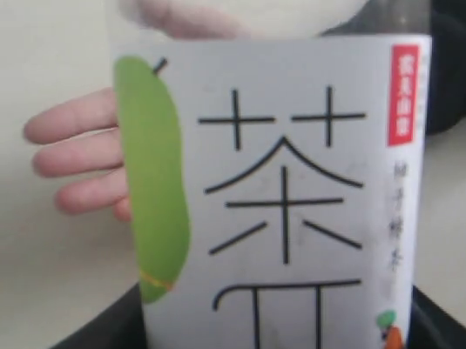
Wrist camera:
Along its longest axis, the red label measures 0.016 m.
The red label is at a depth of 0.070 m.
